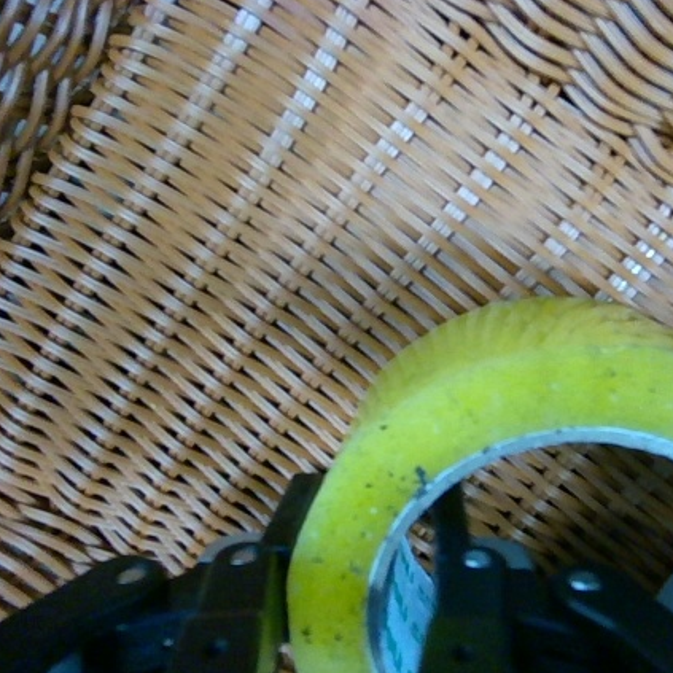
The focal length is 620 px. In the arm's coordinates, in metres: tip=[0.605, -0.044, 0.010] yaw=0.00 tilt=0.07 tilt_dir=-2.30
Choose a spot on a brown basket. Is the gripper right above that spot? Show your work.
Brown basket: at (298, 151)
Spot straight below the gripper: (375, 534)
Error right in the image ≈ -0.016 m
Error up in the image ≈ 0.100 m
Image right, in the arm's axes = (cos(yaw), sin(yaw)) = (cos(0.00), sin(0.00)) = (1.000, 0.000)
Image up, in the arm's axes = (-sin(yaw), cos(yaw)) = (0.000, 1.000)
Move = error right × image right + error up × image up = -0.016 × (1.000, 0.000) + 0.100 × (0.000, 1.000) = (-0.016, 0.100) m
Goal = tip + move = (0.605, -0.044) + (-0.016, 0.100) = (0.589, 0.056) m
Distance to move = √((-0.016)² + 0.100²) = 0.101 m
Lined up (within 0.02 m)? 0.101 ≥ 0.02, so no
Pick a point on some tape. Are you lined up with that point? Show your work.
Tape: at (536, 373)
Spot straight below the gripper: (375, 534)
Error right in the image ≈ 0.035 m
Error up in the image ≈ 0.057 m
Image right, in the arm's axes = (cos(yaw), sin(yaw)) = (cos(0.00), sin(0.00)) = (1.000, 0.000)
Image up, in the arm's axes = (-sin(yaw), cos(yaw)) = (0.000, 1.000)
Move = error right × image right + error up × image up = 0.035 × (1.000, 0.000) + 0.057 × (0.000, 1.000) = (0.035, 0.057) m
Goal = tip + move = (0.605, -0.044) + (0.035, 0.057) = (0.640, 0.013) m
Distance to move = √(0.035² + 0.057²) = 0.067 m
Lined up (within 0.02 m)? 0.067 ≥ 0.02, so no
